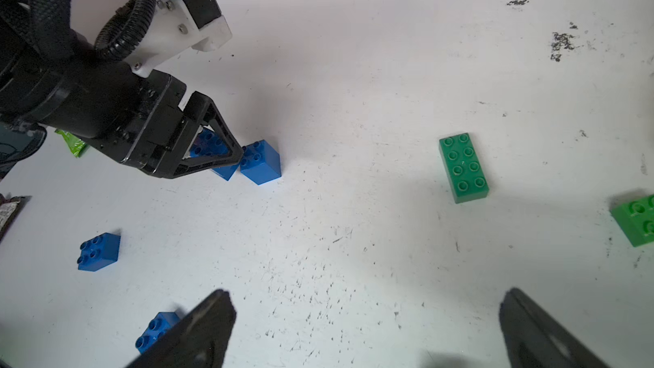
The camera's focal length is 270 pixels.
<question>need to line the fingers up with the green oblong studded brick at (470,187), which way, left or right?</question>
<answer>right</answer>
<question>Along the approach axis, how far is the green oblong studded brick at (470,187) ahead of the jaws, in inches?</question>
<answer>6.4 in</answer>
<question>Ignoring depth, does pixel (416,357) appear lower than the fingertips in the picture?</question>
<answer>yes</answer>
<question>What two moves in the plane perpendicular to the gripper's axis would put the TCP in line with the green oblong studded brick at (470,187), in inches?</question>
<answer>3.9 in right, 2.6 in down</answer>
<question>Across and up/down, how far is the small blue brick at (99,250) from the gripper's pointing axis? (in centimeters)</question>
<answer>32.1 cm left, 16.1 cm down</answer>
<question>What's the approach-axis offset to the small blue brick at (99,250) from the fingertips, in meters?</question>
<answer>0.175 m</answer>
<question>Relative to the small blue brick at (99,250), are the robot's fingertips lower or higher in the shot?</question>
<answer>lower</answer>
